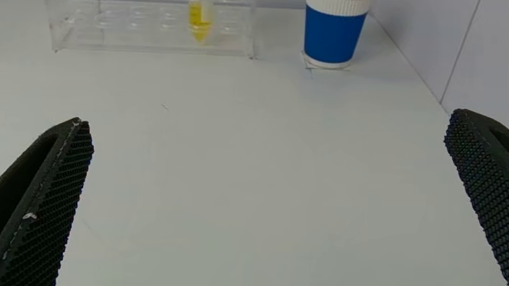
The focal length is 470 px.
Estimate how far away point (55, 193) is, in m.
0.10
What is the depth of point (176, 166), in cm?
39.3
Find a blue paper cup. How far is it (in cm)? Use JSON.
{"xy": [336, 11], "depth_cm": 50.4}
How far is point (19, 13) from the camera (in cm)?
63.2
